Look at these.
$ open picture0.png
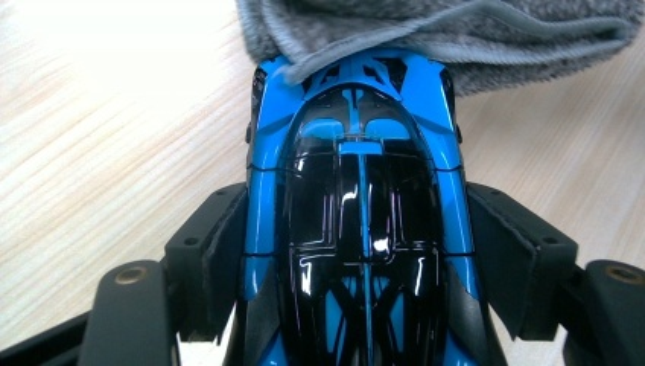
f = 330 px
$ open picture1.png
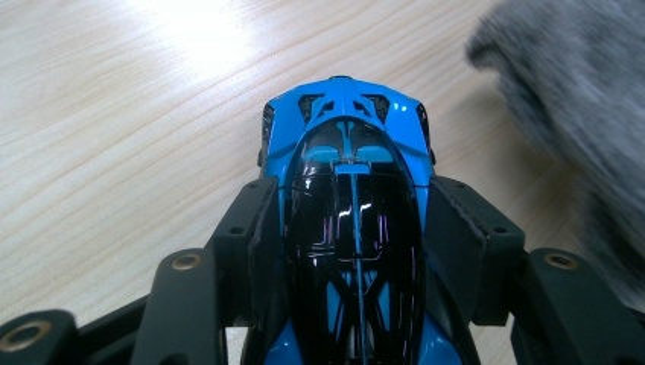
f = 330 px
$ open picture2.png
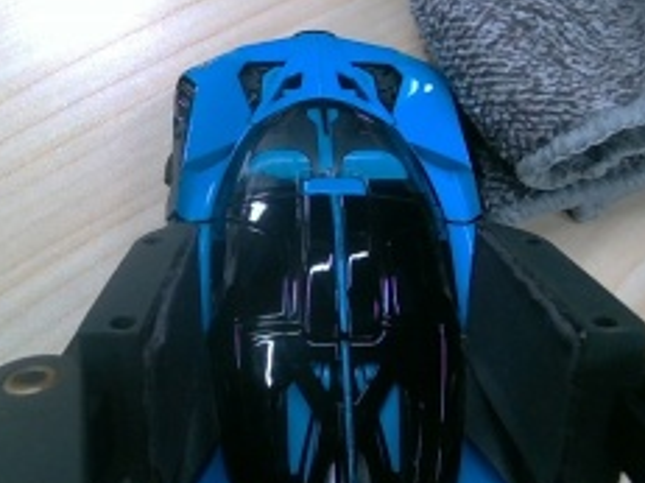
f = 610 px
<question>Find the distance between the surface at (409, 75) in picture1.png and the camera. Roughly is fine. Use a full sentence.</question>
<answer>The depth at the surface at (409, 75) in picture1.png is 0.18 m.</answer>
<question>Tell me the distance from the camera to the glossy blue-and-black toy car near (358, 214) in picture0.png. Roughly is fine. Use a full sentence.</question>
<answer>The glossy blue-and-black toy car near (358, 214) in picture0.png sits 0.08 m from the camera.</answer>
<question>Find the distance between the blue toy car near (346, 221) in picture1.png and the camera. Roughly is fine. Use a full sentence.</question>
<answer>Relative to the camera, the blue toy car near (346, 221) in picture1.png sits at a depth of 0.09 m.</answer>
